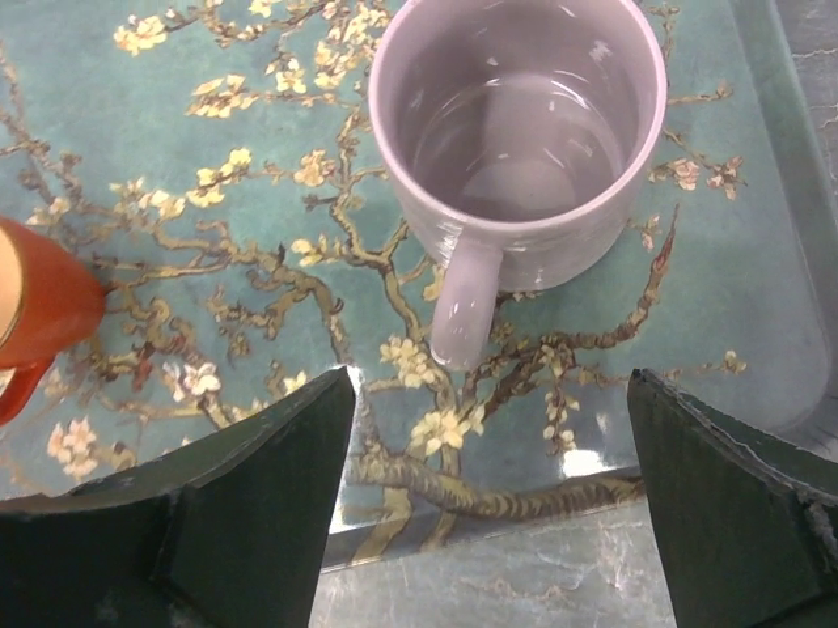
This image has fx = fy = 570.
Q1. Is a rightward sweep from the image centre the one that risks meeting the small orange cup located at 21,291?
A1. no

Q2. Suppose the image were accidentally flipped horizontally. Would the mauve cup located at 519,84 then show up to the left or right of the small orange cup located at 21,291?
A2. left

Q3. Sliding a ruler held flat across the picture from its top edge downward, which of the small orange cup located at 21,291 or the mauve cup located at 519,84 does the ruler reach first?
A3. the mauve cup

